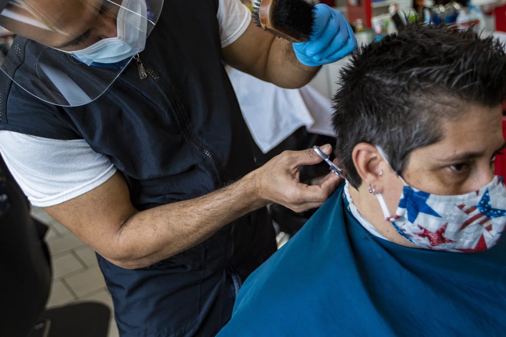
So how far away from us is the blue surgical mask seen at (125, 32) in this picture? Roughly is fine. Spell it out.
Seventy-five centimetres
